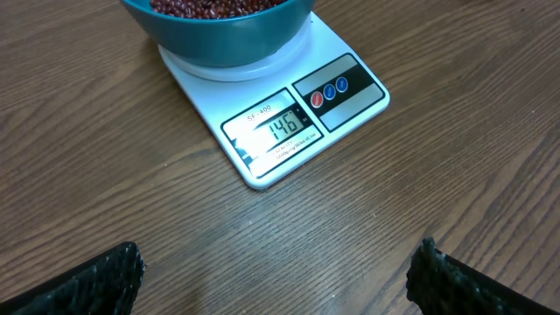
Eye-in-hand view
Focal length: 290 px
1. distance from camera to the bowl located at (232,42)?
0.19 m.
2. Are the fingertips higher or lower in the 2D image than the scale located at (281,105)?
Lower.
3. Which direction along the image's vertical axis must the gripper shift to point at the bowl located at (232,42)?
Up.
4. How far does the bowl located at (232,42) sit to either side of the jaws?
Left by 0.03 m.
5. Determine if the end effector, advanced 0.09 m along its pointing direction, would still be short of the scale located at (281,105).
Yes.
